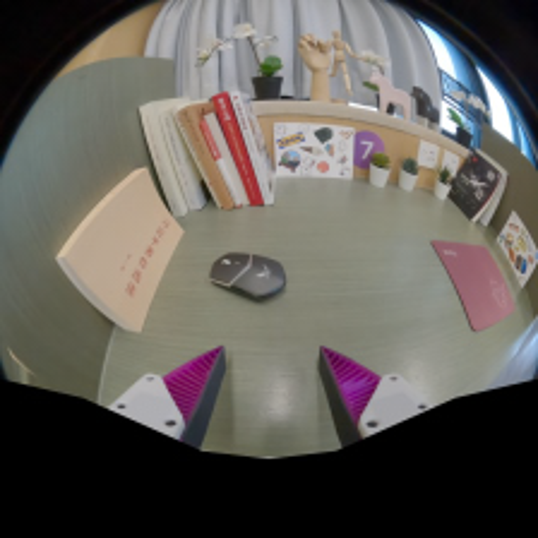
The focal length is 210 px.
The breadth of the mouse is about 5.3 cm.
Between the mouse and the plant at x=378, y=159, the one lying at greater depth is the plant.
